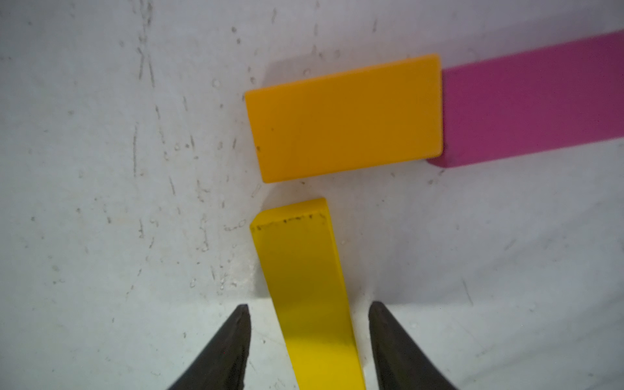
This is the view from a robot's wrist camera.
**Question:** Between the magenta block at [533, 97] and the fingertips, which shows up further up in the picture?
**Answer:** the magenta block at [533, 97]

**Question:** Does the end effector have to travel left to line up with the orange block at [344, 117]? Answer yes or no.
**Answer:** no

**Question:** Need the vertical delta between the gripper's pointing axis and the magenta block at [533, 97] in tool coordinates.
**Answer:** up 8.2 cm

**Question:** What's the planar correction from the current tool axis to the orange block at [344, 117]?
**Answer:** right 1.1 cm and up 7.6 cm

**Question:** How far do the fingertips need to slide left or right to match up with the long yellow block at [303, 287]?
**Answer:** left 0.2 cm

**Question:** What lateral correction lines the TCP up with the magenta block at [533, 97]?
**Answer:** right 6.7 cm

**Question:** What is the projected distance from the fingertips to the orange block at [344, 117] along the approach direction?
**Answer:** ~1.0 cm

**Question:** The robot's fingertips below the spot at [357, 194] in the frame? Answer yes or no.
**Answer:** yes

